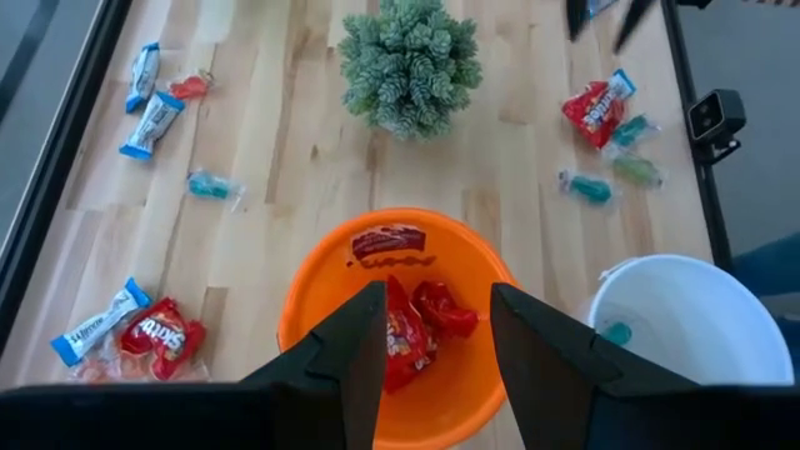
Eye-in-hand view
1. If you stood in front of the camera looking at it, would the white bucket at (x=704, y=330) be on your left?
yes
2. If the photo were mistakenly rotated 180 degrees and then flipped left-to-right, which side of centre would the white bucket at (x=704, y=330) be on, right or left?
right
